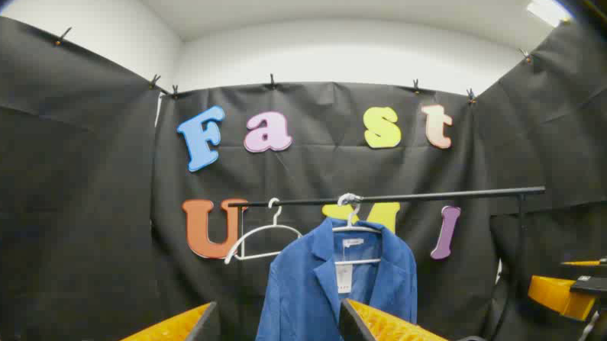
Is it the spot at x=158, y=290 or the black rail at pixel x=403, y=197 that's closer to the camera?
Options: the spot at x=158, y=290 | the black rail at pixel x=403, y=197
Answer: the black rail at pixel x=403, y=197
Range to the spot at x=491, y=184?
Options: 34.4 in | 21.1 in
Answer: 34.4 in
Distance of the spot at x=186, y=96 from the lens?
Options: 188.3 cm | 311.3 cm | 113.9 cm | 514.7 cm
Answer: 113.9 cm
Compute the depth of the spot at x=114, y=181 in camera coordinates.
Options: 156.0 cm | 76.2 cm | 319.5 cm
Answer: 76.2 cm
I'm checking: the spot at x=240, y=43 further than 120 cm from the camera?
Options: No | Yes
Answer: Yes
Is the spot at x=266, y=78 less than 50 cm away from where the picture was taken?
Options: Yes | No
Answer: No
